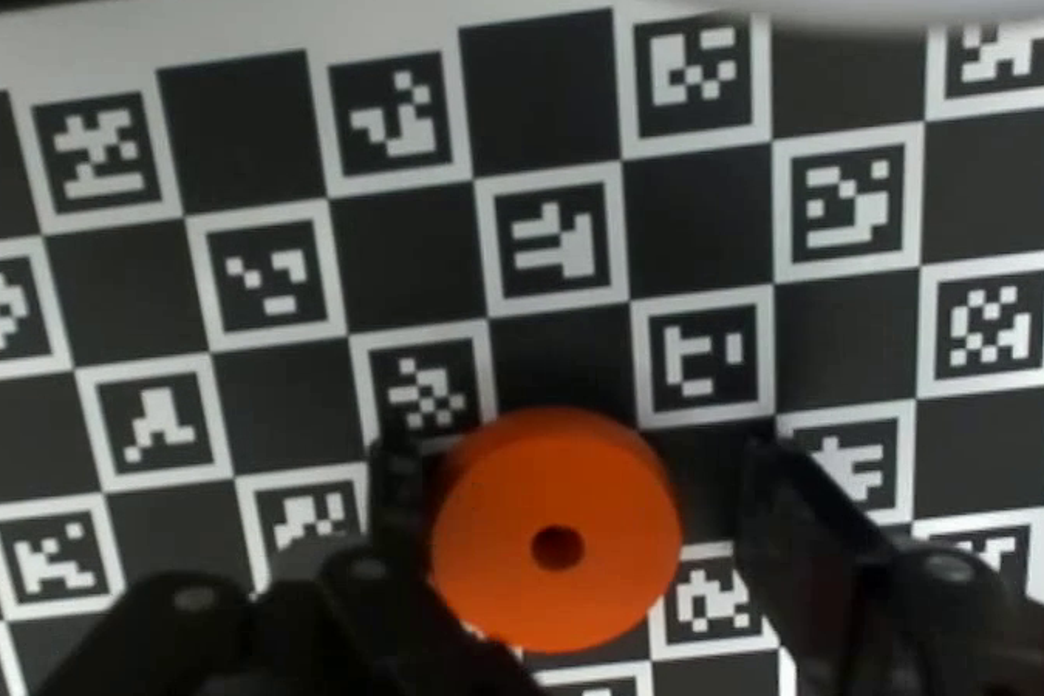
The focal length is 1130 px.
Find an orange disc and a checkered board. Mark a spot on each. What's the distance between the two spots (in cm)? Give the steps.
Orange disc: at (554, 542), depth ≈ 16.5 cm
Checkered board: at (129, 248), depth ≈ 15.7 cm
Gap in the image plane ≈ 7.3 cm
Depth gap = 16.5 − 15.7 = 0.8 cm
Distance = √(gap in the image plane² + depth gap²) = √(7.3² + 0.8²) = 7.3 cm
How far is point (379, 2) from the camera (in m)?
0.146
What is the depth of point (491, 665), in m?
0.100
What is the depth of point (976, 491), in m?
0.168
